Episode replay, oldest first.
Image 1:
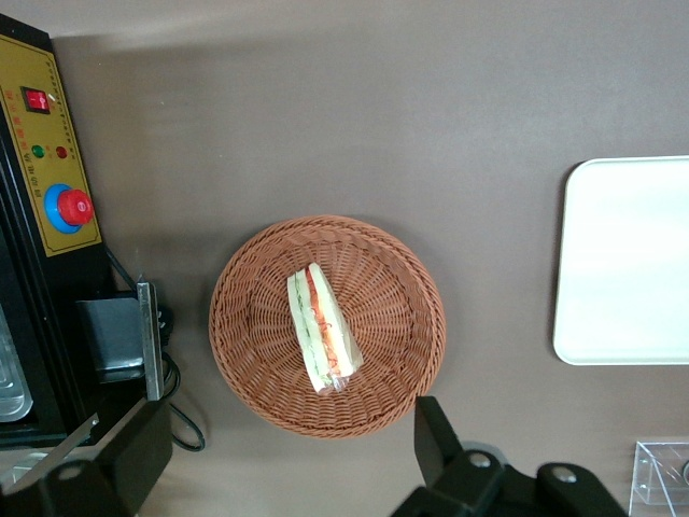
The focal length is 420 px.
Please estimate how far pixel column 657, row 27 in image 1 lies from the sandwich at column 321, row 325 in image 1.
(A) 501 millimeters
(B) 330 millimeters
A
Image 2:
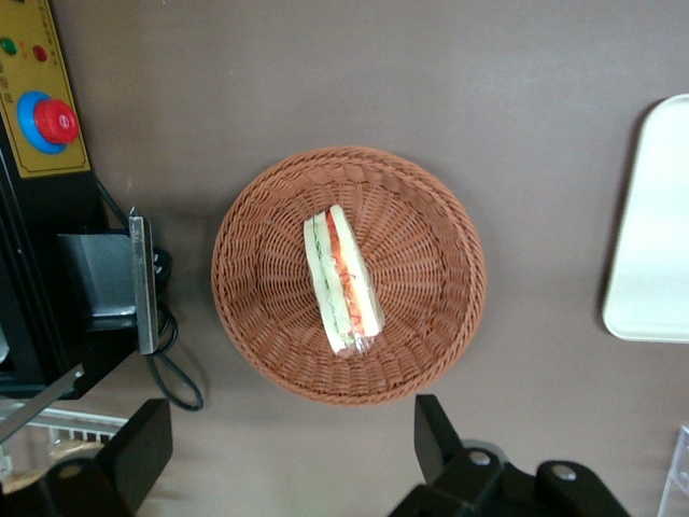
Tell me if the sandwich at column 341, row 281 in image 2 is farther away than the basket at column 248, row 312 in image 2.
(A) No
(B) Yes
A
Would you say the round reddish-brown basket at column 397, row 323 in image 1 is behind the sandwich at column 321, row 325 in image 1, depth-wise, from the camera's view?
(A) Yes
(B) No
A
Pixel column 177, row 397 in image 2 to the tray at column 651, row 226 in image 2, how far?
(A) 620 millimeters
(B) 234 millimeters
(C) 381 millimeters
A
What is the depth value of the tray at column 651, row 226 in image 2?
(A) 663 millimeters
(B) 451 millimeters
B
